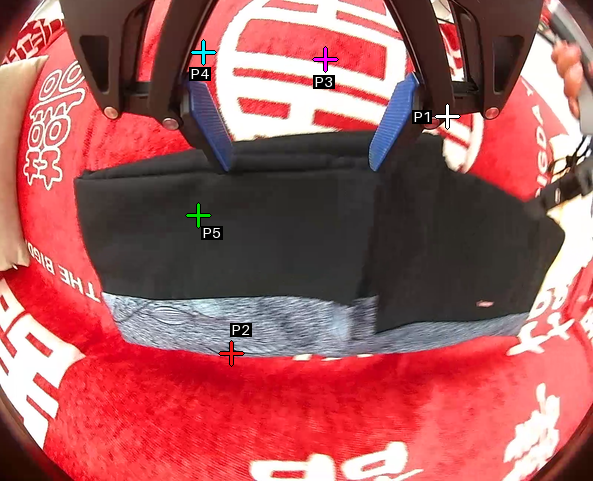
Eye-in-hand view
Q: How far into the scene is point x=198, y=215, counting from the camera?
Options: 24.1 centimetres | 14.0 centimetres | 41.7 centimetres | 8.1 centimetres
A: 14.0 centimetres
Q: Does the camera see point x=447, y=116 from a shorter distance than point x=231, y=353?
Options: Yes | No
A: Yes
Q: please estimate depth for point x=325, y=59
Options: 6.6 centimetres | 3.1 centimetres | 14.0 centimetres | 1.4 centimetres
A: 14.0 centimetres
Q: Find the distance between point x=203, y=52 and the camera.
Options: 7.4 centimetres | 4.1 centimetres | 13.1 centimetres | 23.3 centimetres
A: 13.1 centimetres
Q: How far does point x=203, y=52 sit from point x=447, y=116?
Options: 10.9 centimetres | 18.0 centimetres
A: 18.0 centimetres
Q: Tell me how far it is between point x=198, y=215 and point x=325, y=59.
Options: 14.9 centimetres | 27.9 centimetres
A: 14.9 centimetres
